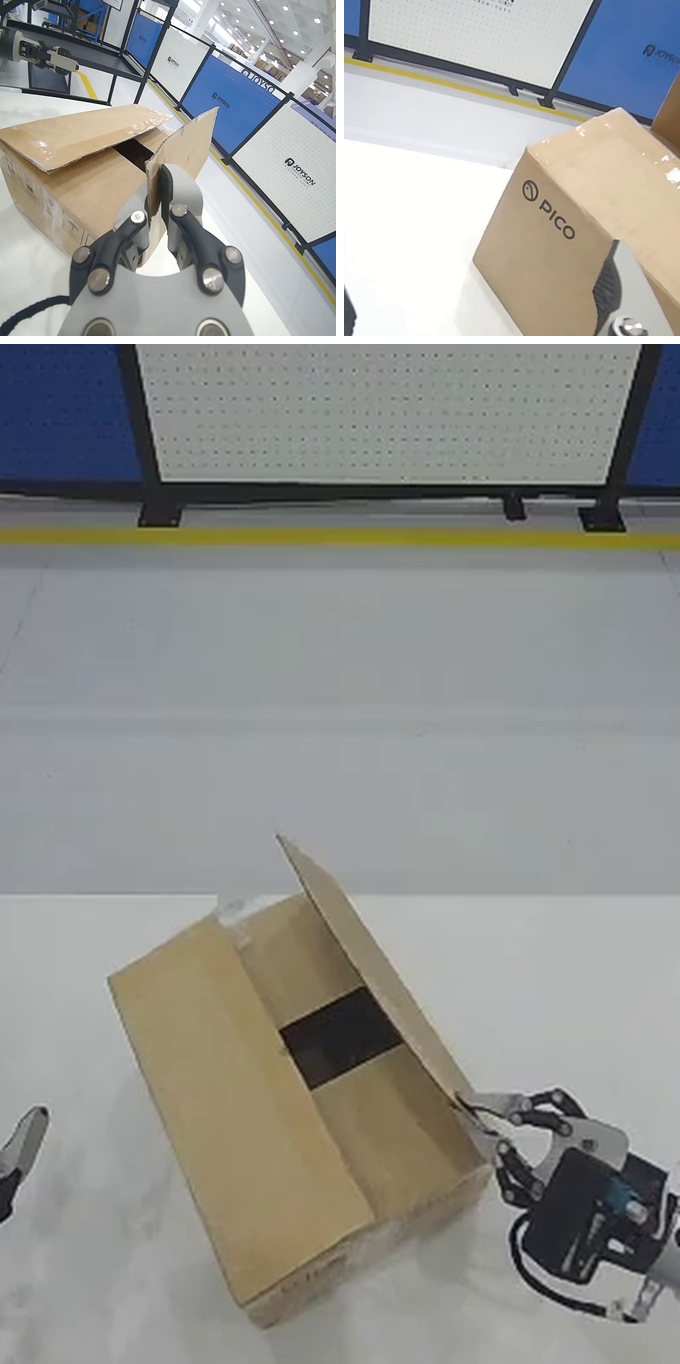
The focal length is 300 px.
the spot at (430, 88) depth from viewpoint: 219 cm
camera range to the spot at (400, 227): 35 cm
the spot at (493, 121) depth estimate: 215 cm
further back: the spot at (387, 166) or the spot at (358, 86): the spot at (358, 86)
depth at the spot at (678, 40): 260 cm
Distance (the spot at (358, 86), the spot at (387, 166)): 171 cm
